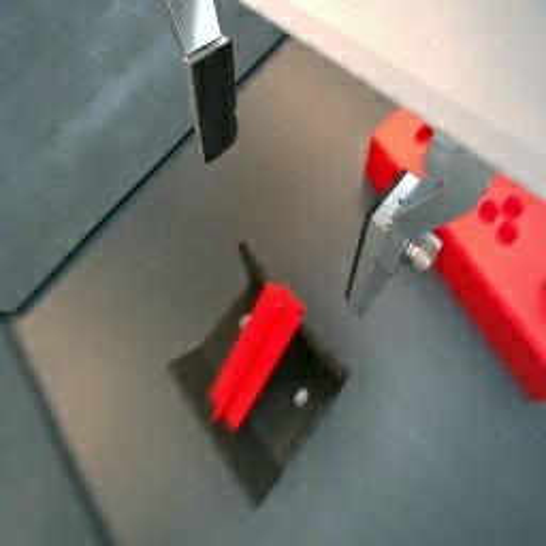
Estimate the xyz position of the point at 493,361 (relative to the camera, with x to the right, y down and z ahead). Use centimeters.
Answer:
(21.0, 6.2, 30.5)

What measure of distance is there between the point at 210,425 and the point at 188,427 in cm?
4.7

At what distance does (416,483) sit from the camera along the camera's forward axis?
0.285 meters

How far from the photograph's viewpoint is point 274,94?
41.8cm

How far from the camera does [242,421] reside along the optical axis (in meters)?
0.302

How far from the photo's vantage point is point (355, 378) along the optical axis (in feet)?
1.031

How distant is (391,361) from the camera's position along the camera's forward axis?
0.315 metres

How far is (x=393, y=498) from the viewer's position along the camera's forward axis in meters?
0.284

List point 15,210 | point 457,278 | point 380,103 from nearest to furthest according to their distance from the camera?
point 457,278, point 15,210, point 380,103

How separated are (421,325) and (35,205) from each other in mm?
414

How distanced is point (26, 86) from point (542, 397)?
534 millimetres

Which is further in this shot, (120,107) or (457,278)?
(120,107)

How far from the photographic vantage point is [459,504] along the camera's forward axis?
277mm

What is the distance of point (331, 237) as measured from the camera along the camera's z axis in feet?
1.170

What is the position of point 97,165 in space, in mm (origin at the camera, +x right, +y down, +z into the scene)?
(-192, -92, 374)

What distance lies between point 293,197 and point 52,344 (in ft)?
0.949

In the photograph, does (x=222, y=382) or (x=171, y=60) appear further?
(x=171, y=60)

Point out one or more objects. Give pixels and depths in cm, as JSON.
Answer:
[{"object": "fixture", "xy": [269, 402], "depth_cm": 31.0}]
